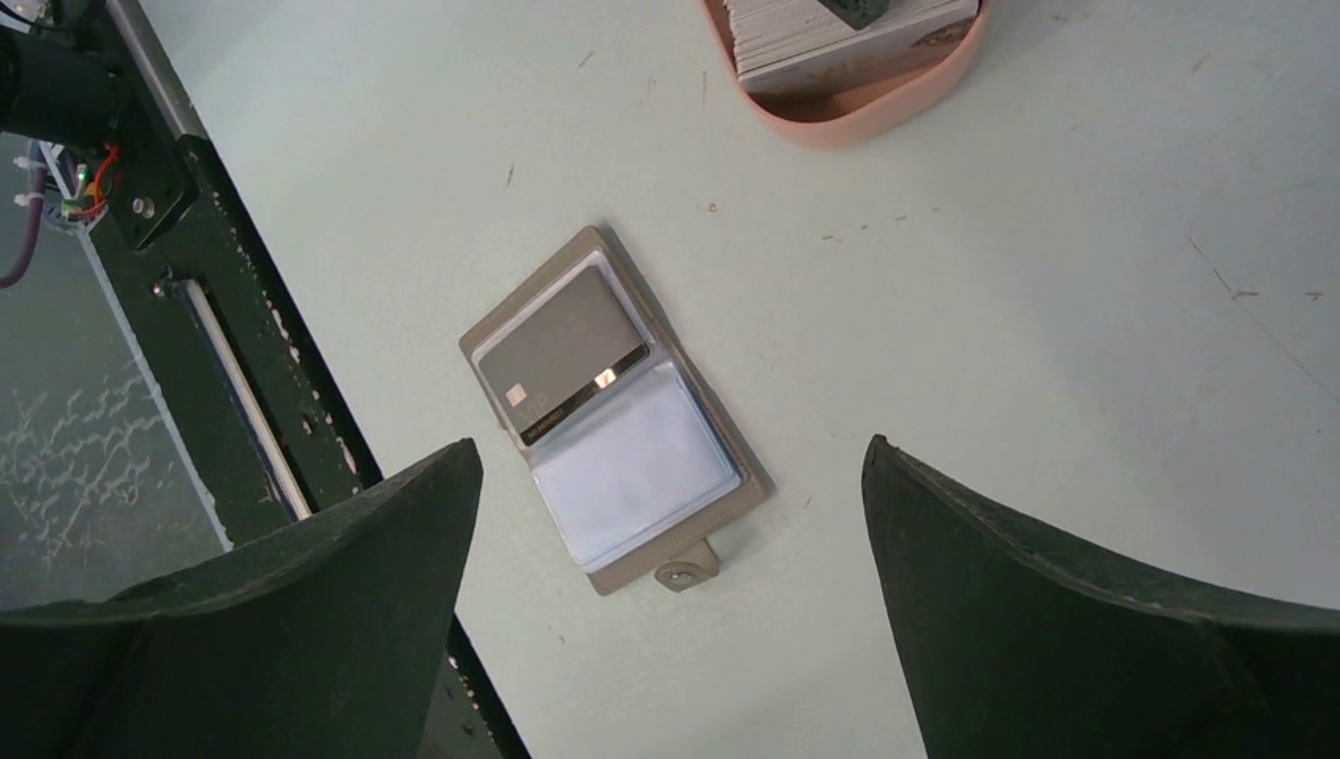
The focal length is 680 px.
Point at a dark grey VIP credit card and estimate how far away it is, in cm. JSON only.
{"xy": [574, 347], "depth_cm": 33.8}
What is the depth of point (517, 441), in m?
0.355
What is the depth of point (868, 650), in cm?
30.5
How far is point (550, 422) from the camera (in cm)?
34.5
